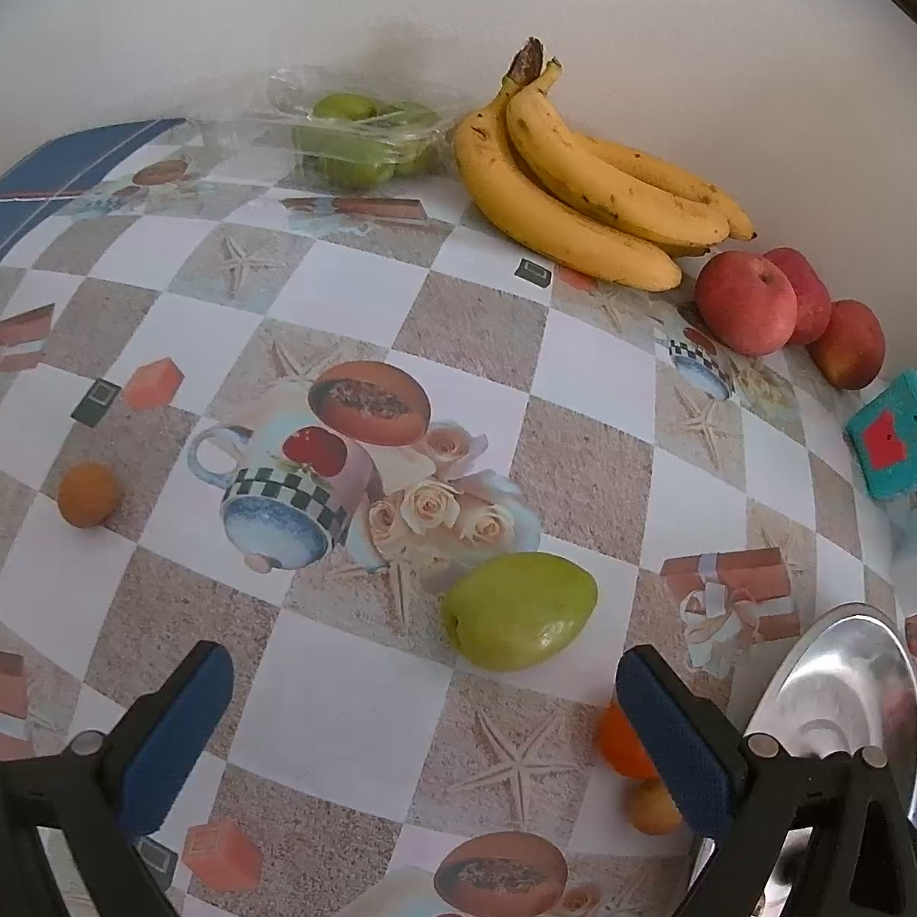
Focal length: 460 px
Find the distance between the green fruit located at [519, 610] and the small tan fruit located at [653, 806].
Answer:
approx. 0.097 m
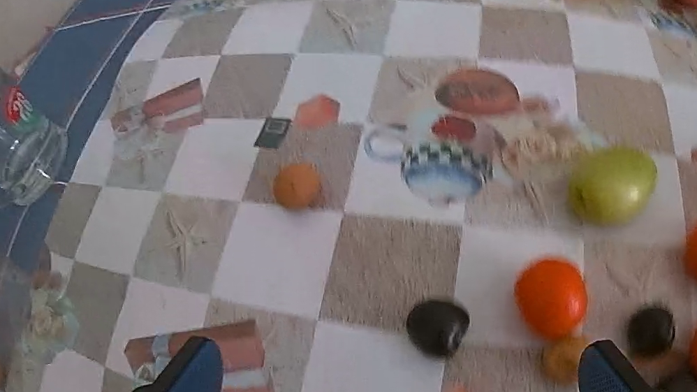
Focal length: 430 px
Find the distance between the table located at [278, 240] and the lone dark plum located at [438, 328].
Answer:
approx. 0.107 m
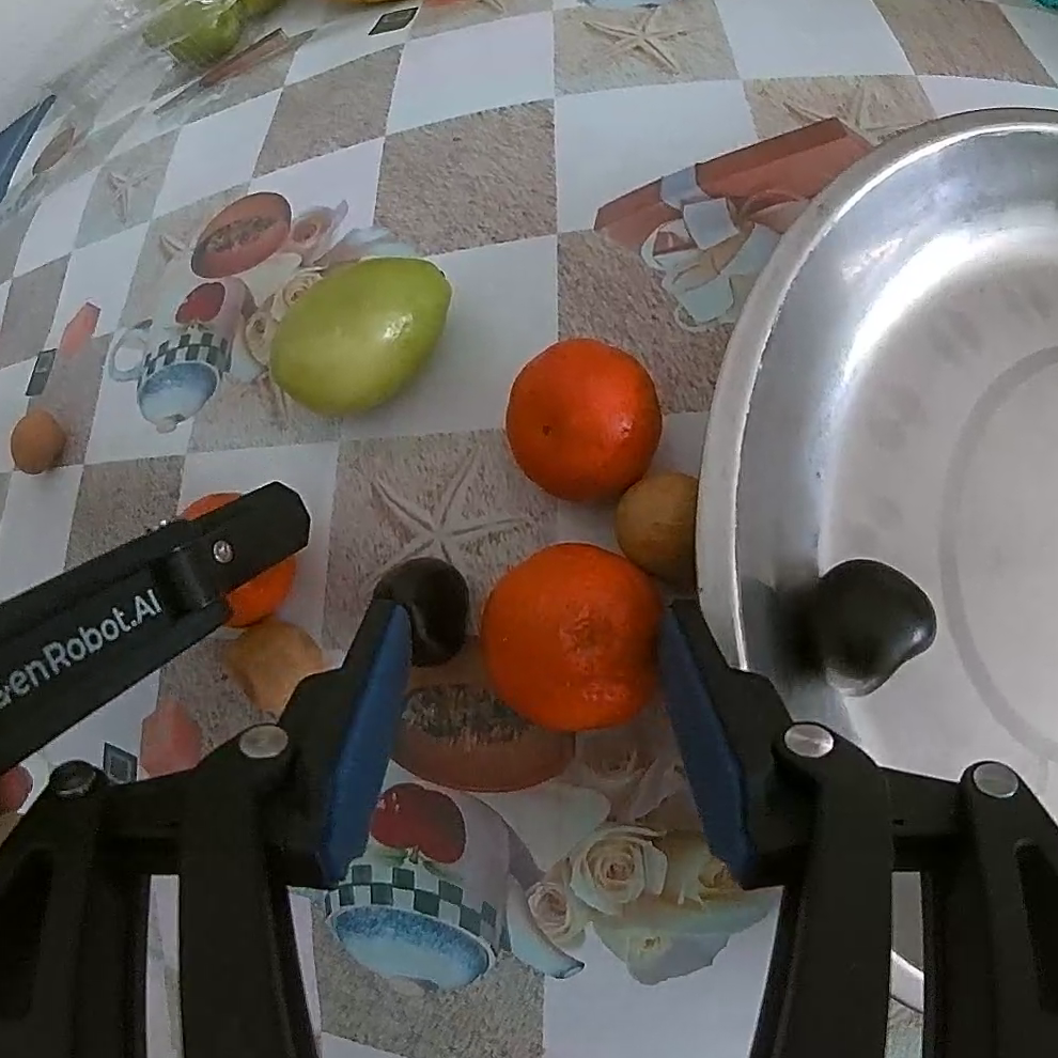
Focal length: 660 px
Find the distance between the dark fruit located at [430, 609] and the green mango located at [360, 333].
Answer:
approx. 0.072 m
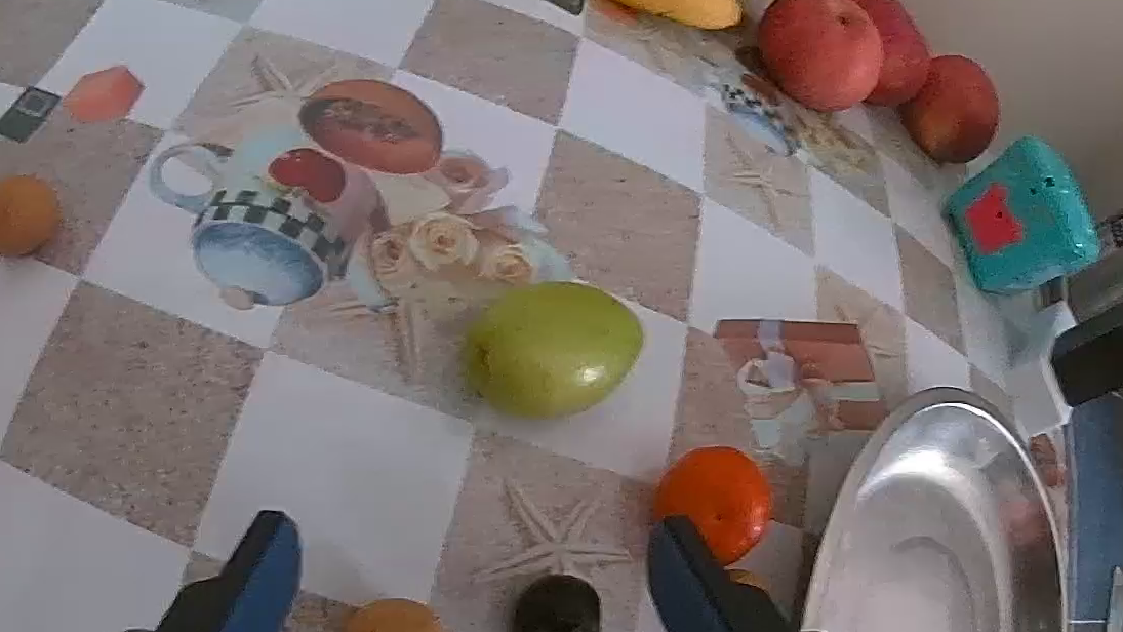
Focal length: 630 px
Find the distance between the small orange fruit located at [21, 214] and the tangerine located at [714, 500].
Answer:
approx. 0.225 m
